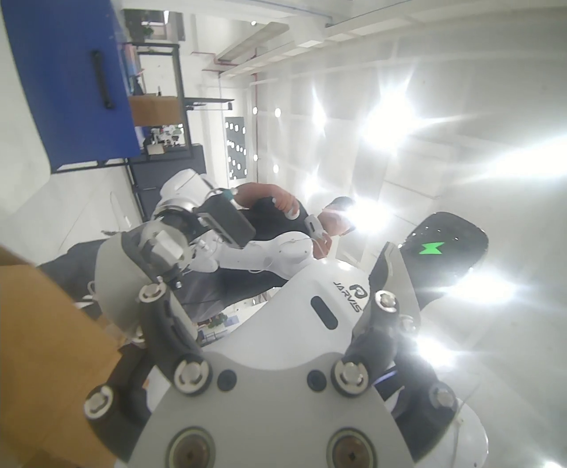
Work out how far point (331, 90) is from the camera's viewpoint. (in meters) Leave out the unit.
4.868
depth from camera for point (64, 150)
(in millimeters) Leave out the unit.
537
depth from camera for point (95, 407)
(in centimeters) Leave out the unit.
6.0
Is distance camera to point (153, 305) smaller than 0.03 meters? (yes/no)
no
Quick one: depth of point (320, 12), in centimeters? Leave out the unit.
421.8
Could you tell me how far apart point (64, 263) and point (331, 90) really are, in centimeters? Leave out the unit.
580.2
